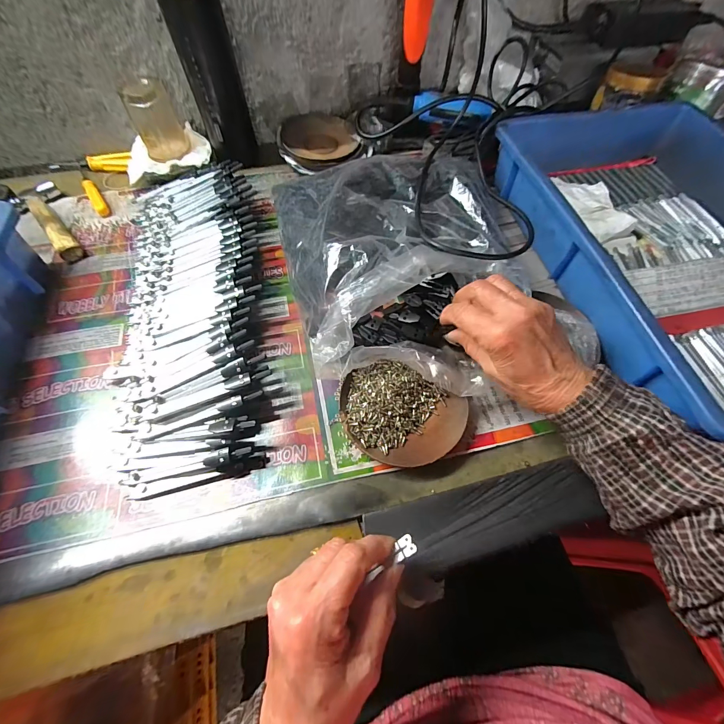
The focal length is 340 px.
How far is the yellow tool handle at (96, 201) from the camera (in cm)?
45.9
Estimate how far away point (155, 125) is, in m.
0.426
